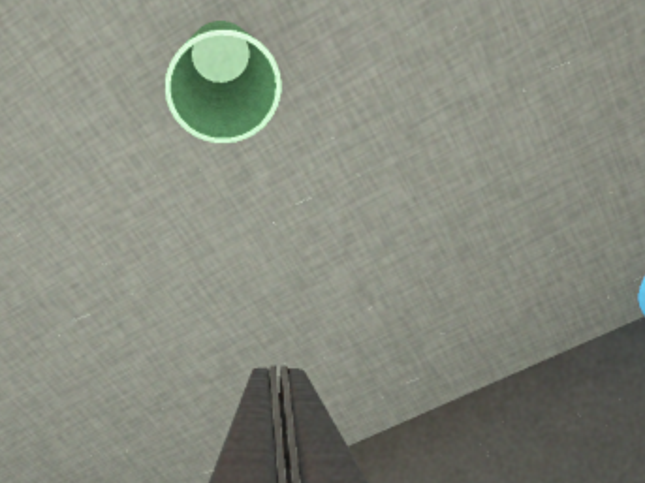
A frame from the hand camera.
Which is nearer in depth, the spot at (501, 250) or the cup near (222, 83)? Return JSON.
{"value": "cup near (222, 83)"}

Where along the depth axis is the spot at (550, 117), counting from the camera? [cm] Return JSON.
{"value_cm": 51.1}

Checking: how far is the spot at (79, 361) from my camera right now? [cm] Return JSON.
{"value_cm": 55.3}

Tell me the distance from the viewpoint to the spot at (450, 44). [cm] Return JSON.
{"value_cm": 46.6}

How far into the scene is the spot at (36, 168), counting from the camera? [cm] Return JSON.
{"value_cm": 45.5}

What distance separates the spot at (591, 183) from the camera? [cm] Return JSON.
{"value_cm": 54.7}

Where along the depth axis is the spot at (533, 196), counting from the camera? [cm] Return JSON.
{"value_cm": 54.4}

